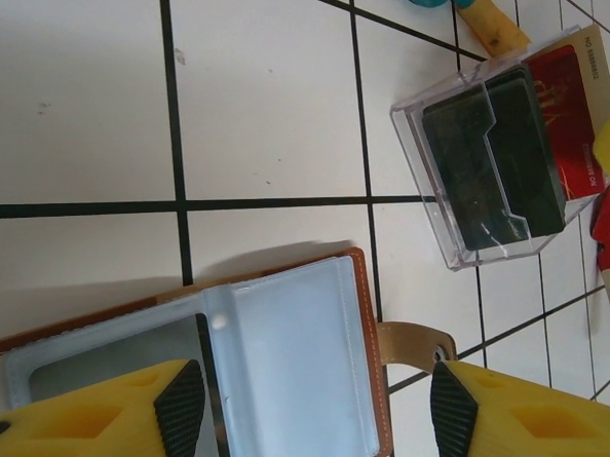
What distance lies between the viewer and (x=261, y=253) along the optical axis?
16.8cm

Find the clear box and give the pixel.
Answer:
(488, 173)

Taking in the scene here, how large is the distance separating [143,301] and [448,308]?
18.2 centimetres

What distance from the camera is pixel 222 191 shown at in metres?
0.159

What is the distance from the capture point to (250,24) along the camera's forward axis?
6.75 inches

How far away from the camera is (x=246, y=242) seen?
0.539 ft

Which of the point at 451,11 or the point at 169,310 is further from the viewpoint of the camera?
the point at 451,11

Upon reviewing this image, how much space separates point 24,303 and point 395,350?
156mm

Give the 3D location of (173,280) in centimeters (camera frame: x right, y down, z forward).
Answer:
(-4.7, 1.9, 14.5)

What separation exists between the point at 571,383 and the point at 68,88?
0.430 metres

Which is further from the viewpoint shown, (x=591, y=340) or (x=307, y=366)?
(x=591, y=340)

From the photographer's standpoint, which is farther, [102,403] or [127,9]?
[127,9]

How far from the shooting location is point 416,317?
0.748ft

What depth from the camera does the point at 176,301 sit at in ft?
0.447

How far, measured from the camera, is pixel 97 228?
0.131 meters

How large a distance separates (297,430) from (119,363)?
7.7cm

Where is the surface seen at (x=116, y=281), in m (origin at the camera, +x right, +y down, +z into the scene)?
(-0.062, 0.018, 0.134)

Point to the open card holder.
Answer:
[282,363]

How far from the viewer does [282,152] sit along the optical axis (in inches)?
7.01
